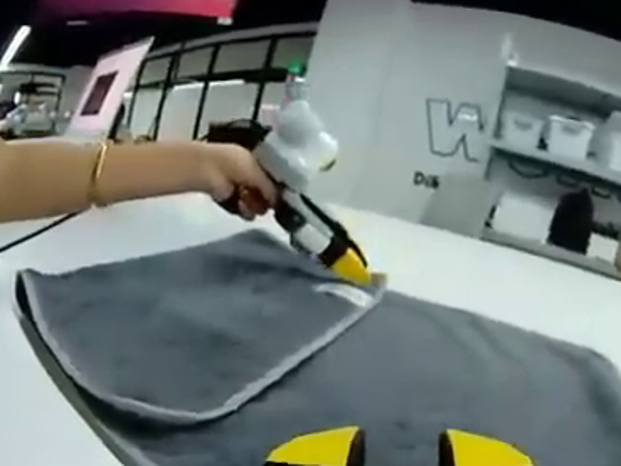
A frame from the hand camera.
Input: Which of the two, point 384,34 or point 478,342, is further from the camera? Format: JSON
Output: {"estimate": "point 384,34"}
Input: Which of the two, point 209,56 or point 384,450, is further from the camera? Format: JSON
Output: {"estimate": "point 209,56"}
Input: Which of the two, point 616,51 or point 133,387, is further from the camera? Format: JSON
Output: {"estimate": "point 616,51"}
Input: Depth of point 562,244 from the viewer (m)? Format: JSON
Output: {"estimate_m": 1.95}
Input: For the log: distance between point 478,342 and point 384,34 (m)? Format: JSON
Output: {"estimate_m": 2.95}
